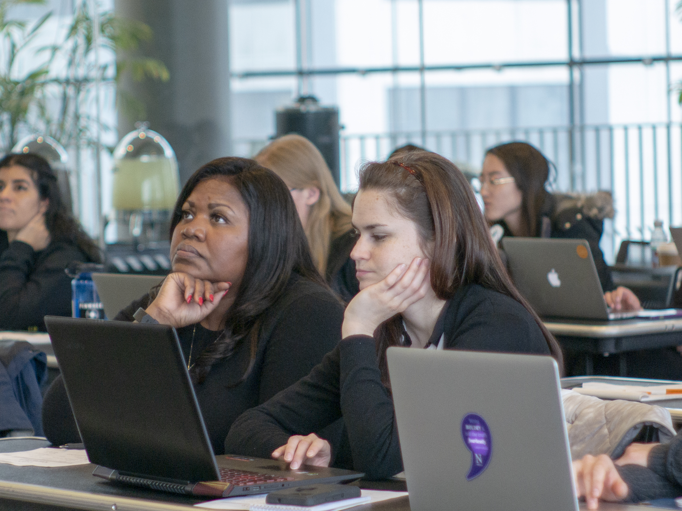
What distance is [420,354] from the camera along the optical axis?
310 centimetres

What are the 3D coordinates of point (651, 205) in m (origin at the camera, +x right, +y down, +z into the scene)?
(2.14, -0.35, 16.93)

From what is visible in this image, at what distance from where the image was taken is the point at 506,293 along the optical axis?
426cm

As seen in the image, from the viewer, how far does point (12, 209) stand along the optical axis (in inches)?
361

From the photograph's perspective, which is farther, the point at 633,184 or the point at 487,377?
the point at 633,184

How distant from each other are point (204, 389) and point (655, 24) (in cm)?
1200

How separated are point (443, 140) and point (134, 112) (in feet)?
10.6

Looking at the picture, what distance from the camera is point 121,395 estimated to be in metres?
3.56

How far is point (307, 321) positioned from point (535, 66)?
12.7 m

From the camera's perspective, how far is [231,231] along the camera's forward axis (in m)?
4.99

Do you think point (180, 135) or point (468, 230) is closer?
point (468, 230)

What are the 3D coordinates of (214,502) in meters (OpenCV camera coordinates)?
(-0.17, 0.34, 3.39)

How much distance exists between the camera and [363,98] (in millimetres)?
18688

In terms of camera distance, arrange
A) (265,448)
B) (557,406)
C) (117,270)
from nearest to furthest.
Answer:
1. (557,406)
2. (265,448)
3. (117,270)

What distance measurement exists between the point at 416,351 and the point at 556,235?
617 cm

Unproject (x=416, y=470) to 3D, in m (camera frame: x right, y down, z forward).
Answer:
(0.10, 0.28, 3.17)

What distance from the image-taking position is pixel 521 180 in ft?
30.3

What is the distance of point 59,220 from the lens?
923 cm

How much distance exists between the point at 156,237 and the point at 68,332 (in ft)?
33.8

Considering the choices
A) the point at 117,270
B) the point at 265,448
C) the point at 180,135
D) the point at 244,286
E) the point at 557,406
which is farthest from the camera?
the point at 180,135

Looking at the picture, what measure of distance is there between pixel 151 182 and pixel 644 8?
4.56m

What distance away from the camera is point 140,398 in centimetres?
349
